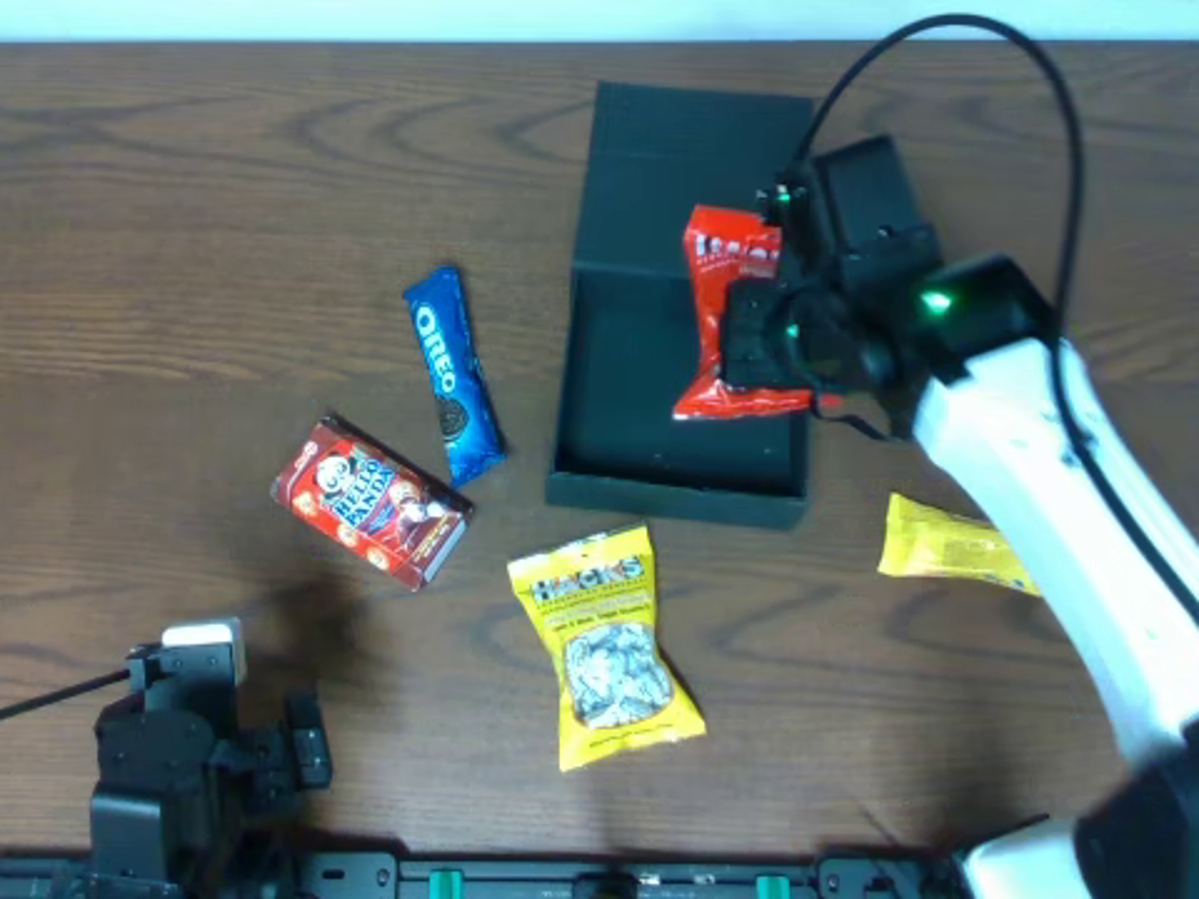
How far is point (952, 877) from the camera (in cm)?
69.3
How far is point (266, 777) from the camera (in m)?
0.695
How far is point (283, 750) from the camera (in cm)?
68.5
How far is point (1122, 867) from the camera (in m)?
0.450
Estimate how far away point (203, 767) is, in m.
0.570
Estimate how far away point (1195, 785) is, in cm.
39.3
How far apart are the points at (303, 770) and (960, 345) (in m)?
0.471
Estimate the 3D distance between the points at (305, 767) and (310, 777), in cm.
0.9
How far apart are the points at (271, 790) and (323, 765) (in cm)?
3.5
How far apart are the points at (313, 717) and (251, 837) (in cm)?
8.3
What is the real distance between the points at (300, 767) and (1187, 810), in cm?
50.4
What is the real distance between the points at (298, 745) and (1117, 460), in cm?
49.2
